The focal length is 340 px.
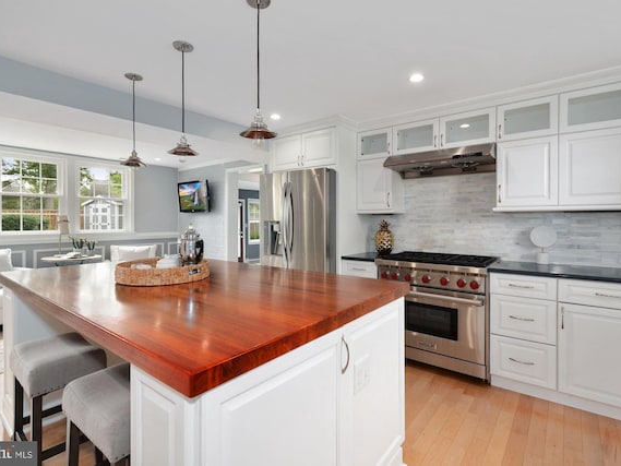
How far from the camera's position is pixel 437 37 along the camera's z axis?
2.09 m

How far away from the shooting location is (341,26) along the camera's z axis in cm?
198

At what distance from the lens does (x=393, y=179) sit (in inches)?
144

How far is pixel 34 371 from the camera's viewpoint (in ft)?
4.97

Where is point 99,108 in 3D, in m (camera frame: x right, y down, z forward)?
(-1.71, -1.01, 2.78)

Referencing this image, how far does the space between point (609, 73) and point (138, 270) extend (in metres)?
3.36

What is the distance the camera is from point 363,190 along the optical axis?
12.5 feet

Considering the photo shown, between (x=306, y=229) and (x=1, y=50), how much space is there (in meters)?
2.72

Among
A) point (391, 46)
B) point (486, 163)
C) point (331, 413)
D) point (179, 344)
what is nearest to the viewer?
point (179, 344)

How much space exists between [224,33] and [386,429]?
2.33m

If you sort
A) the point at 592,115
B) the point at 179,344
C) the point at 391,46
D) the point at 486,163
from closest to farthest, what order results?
the point at 179,344
the point at 391,46
the point at 592,115
the point at 486,163

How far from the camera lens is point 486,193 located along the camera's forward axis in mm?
3302

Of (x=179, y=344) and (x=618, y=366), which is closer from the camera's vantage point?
(x=179, y=344)

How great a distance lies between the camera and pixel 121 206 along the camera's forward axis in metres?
6.30

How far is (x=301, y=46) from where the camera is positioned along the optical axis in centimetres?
218

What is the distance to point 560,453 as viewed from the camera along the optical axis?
193 cm

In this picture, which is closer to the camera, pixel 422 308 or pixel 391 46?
pixel 391 46

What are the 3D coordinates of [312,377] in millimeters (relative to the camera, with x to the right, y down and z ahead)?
(7, 467, 1108)

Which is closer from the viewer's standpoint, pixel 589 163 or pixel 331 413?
pixel 331 413

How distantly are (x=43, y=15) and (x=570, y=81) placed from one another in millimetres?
3505

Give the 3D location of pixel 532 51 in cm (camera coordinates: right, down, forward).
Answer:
(145, -118, 223)

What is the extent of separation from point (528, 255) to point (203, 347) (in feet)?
10.4

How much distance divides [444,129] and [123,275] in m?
2.92
